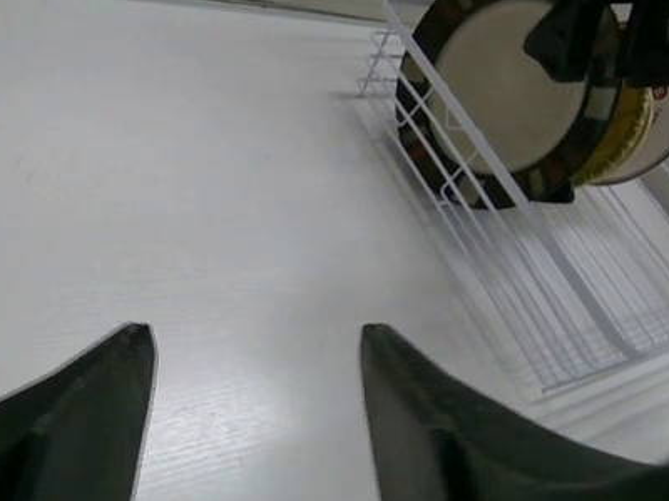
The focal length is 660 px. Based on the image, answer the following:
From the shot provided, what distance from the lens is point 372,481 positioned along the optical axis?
454 mm

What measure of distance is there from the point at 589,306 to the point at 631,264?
27.1cm

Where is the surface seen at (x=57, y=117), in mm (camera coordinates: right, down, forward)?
(-228, -110, 523)

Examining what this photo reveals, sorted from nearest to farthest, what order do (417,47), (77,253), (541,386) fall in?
1. (77,253)
2. (541,386)
3. (417,47)

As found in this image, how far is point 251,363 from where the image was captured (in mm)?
467

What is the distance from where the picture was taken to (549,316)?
64.4cm

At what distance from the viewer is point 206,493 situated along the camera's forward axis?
398 mm

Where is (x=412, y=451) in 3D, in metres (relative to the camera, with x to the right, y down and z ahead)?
(0.011, 0.030, 0.098)

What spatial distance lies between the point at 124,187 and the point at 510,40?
367 millimetres

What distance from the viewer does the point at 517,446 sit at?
0.079 m

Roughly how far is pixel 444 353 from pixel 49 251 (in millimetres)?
323

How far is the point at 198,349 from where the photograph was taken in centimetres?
45.4

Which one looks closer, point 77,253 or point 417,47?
point 77,253

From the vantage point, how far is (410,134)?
66.9 cm

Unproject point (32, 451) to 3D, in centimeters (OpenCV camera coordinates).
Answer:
(-3.7, 2.5, 7.7)

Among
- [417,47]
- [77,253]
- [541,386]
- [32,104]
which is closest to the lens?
[77,253]

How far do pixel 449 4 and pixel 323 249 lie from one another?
10.51 inches

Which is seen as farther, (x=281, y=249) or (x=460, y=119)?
(x=460, y=119)

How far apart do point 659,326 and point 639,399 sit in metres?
0.120

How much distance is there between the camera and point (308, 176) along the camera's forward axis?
614 mm

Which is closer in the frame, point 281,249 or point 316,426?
point 316,426

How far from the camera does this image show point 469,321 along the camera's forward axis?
1.942ft

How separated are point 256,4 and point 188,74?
0.192 m
